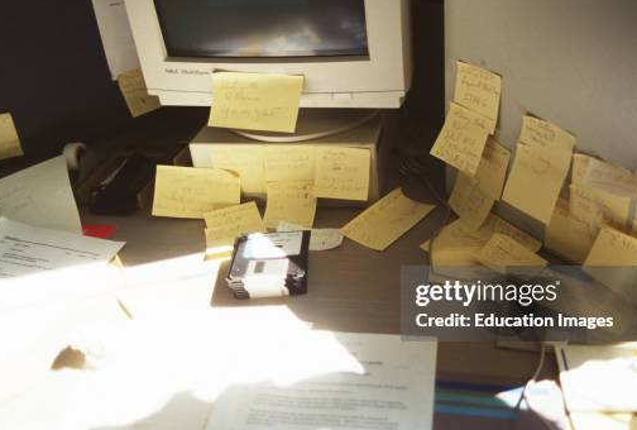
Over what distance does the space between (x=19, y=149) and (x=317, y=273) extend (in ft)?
2.17

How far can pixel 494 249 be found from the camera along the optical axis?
975 millimetres

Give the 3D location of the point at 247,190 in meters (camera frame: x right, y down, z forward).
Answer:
(-0.12, -0.04, 1.17)

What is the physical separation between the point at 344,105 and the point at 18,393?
24.7 inches

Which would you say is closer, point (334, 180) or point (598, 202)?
point (598, 202)

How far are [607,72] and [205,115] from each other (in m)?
0.83

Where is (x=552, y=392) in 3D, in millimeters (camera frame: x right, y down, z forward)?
(267, 202, 762)

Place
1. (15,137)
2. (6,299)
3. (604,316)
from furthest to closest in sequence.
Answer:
1. (15,137)
2. (6,299)
3. (604,316)

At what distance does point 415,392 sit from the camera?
80 centimetres

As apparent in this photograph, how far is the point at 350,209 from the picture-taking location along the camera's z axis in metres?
1.15

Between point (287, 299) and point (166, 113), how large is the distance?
58cm

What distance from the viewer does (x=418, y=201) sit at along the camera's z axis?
3.73 ft

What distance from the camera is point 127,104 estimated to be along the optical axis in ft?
4.29

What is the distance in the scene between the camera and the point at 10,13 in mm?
1183

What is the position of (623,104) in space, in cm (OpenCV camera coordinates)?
(36, -13, 78)

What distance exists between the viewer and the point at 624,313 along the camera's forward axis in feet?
2.76

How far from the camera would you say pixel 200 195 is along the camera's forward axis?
46.1 inches

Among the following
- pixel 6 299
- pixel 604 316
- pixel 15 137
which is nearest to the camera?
pixel 604 316

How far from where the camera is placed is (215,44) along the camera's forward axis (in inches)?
43.5

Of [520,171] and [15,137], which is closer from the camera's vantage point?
[520,171]

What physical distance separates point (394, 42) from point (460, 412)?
538 millimetres

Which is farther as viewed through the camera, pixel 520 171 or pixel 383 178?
pixel 383 178

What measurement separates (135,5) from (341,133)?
1.27 feet
